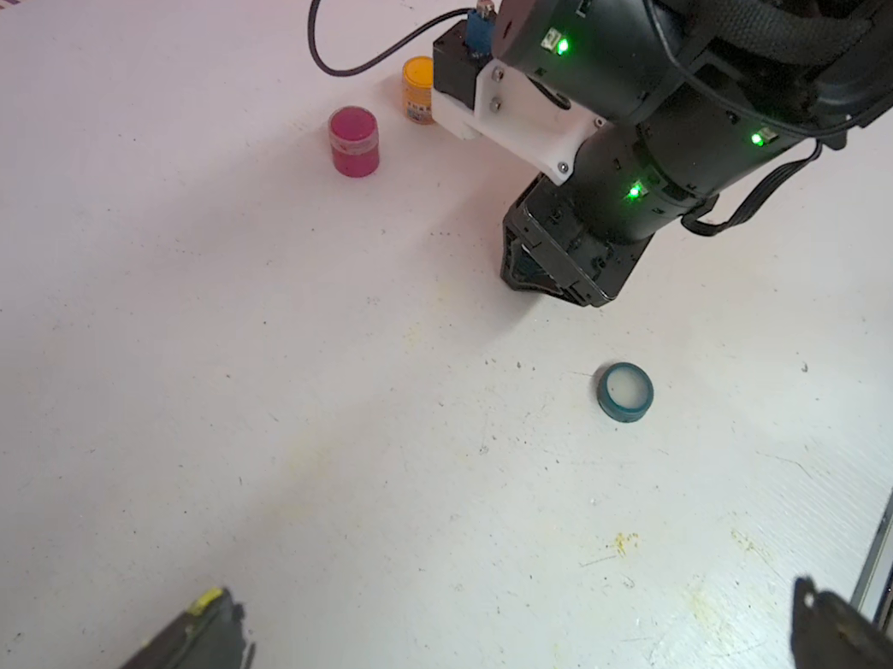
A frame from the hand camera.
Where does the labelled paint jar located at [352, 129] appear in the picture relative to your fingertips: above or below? above
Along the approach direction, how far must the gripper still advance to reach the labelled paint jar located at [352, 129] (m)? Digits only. 0.334
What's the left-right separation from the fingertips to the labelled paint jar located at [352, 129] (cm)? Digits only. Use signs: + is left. +10.8
